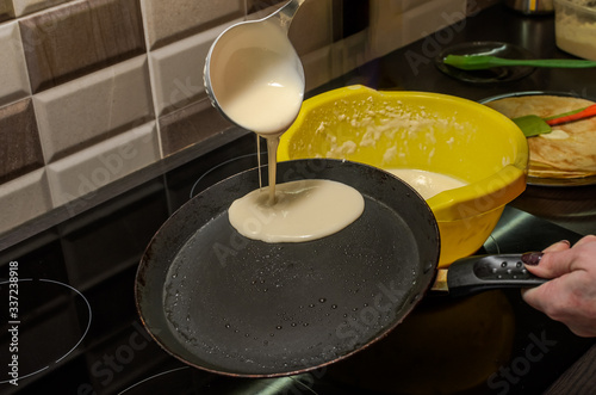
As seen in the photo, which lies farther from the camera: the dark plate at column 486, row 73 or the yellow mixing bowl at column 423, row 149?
the dark plate

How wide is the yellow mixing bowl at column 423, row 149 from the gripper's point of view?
24.1 centimeters

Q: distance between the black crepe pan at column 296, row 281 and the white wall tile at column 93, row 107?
30.3 centimeters

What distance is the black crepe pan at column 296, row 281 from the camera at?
97.3 centimeters

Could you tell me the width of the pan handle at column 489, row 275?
2.7 centimeters

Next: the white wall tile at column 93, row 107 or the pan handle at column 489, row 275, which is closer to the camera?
the pan handle

